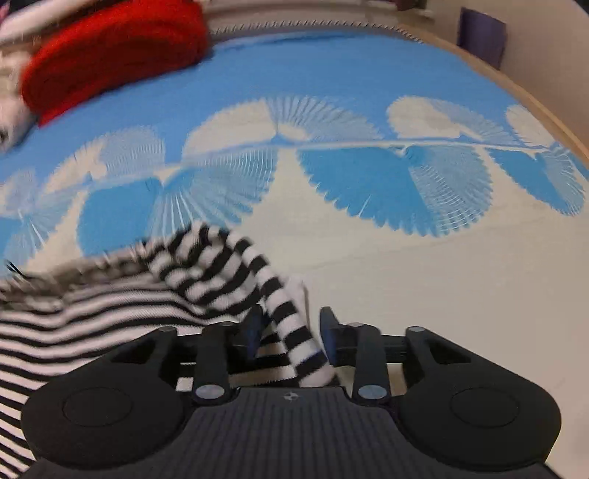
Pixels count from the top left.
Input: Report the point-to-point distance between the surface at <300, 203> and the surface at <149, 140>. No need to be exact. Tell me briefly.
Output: Roughly 11 inches in a straight line.
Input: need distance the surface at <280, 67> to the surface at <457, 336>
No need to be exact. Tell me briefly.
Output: Around 24 inches.
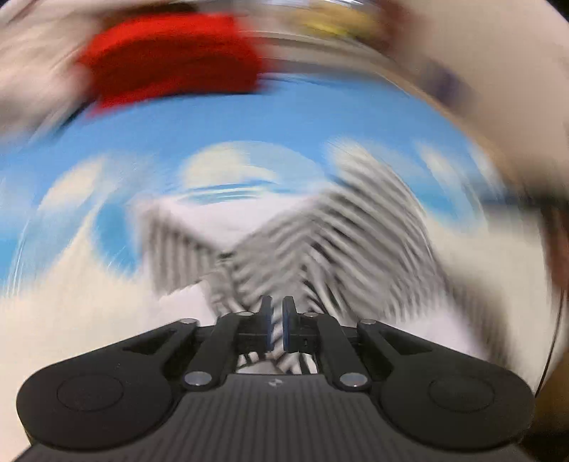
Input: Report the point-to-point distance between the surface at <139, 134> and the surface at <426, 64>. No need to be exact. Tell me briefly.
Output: Roughly 61 inches in a straight line.
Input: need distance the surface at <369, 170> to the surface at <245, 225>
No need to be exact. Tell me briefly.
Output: Around 13 inches.
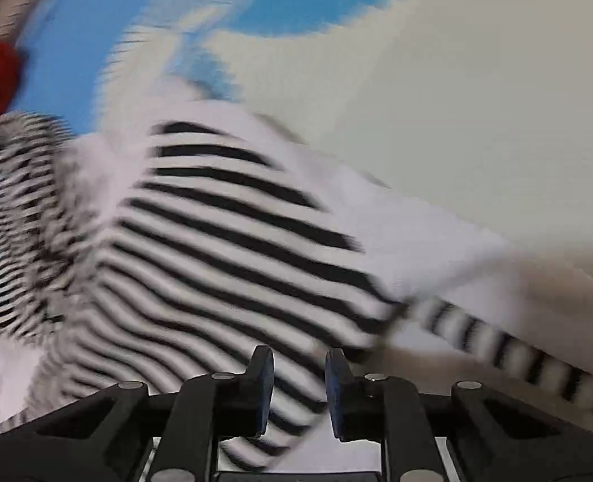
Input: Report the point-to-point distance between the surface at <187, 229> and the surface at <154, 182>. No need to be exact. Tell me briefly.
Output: Roughly 2 inches in a straight line.
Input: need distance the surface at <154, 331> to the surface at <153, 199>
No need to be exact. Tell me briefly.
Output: Around 4 inches.
